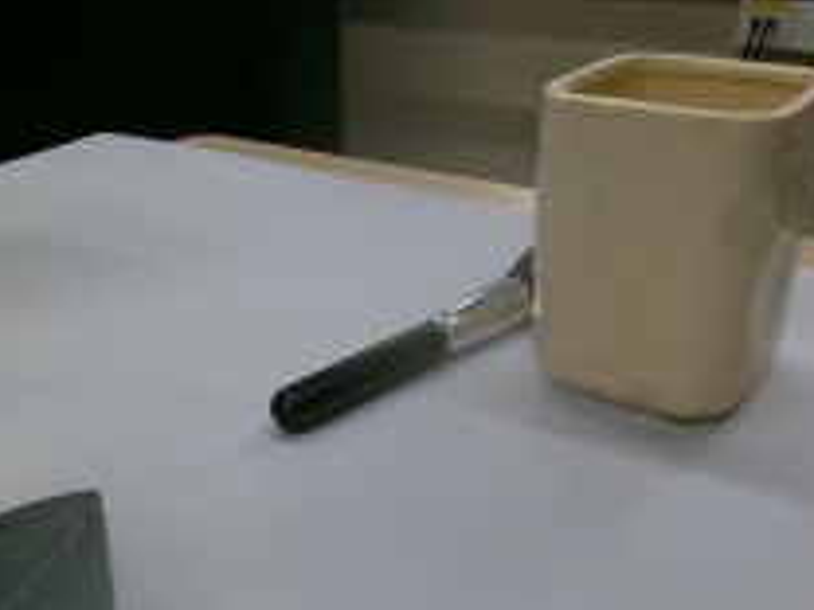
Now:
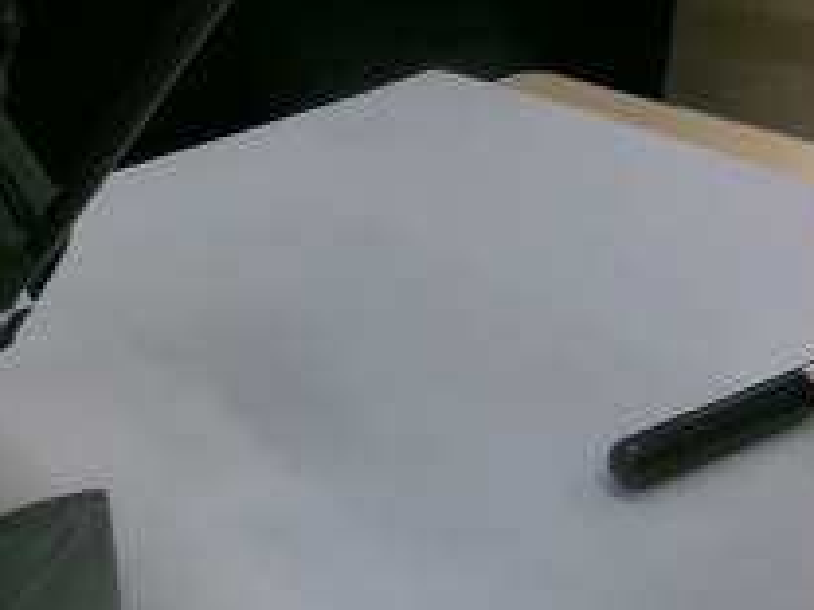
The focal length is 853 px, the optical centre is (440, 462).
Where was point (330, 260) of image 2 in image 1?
[0, 293]
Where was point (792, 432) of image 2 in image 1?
[432, 373]
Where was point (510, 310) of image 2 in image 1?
[183, 315]
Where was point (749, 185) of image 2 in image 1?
[393, 203]
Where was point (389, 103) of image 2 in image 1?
[56, 162]
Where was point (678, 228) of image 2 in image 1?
[334, 239]
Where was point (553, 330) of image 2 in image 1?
[224, 325]
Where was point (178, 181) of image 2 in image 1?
out of view
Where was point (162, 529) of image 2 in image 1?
out of view
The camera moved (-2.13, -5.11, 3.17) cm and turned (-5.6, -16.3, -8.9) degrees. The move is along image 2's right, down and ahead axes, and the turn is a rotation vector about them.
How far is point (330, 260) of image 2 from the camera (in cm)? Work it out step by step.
Match in image 1: (0, 293)
Lens distortion: small
With the camera's turn undone = (0, 293) rotated by (5.6, 16.3, 8.9) degrees = (301, 180)
Disparity in y = 180 - 260 = -80 px
Pixels from centre = 180 - 462 = -282 px
Depth = (focal length * move down - pixels from centre * move ahead) / disparity = (853 * (-5.11) - (-282) * 3.17) / (-80) = (-4358.83 - (-893.94)) / (-80) = -3464.89 / (-80) = 43.3 cm
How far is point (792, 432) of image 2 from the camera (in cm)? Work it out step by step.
Match in image 1: (432, 373)
Lens distortion: small
With the camera's turn undone = (432, 373) rotated by (5.6, 16.3, 8.9) degrees = (704, 301)
Disparity in y = 301 - 432 = -131 px
Pixels from centre = 301 - 462 = -161 px
Depth = (focal length * move down - pixels from centre * move ahead) / disparity = (853 * (-5.11) - (-161) * 3.17) / (-131) = (-4358.83 - (-510.37)) / (-131) = -3848.46 / (-131) = 29.4 cm
